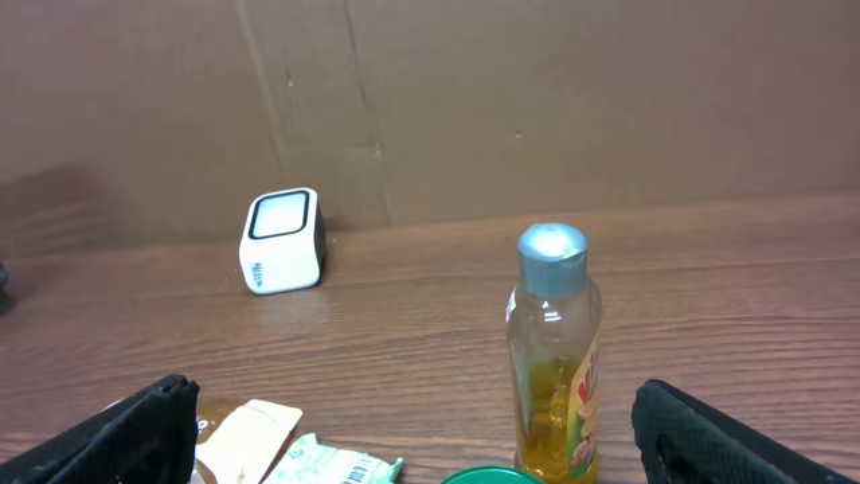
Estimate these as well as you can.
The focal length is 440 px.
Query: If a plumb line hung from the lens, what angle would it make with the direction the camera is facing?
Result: 64°
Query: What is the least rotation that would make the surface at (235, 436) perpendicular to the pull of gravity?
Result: 29°
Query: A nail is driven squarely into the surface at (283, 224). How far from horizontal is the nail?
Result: 70°
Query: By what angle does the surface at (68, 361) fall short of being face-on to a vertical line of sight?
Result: 0°
